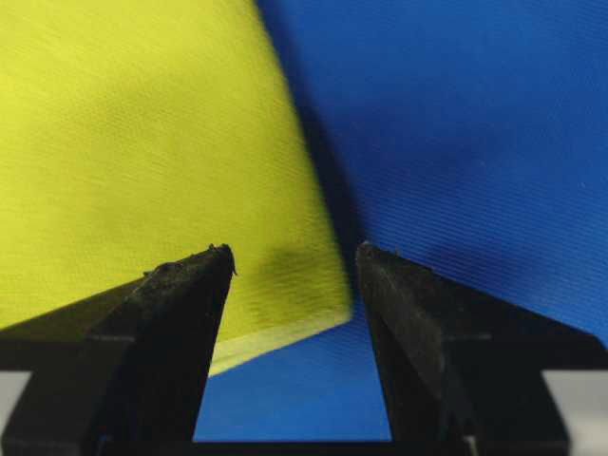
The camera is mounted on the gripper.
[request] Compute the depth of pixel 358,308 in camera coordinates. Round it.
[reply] 19 cm.
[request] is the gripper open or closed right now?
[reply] it's open, with a clear gap between the fingers.
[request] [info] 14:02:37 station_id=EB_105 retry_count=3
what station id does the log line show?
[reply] EB_105
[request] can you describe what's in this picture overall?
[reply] a yellow piece of cloth lies over a blue, fabric-like surface, with one of its corners near the middle of the view. two dark gripper fingers reach in from the bottom, one on each side of that corner. the picture is a bit blurry.
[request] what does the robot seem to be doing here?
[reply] probably going to grab or fold a cloth
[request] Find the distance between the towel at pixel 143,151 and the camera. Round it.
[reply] 19 cm.
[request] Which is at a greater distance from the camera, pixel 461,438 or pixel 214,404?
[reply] Pixel 214,404.
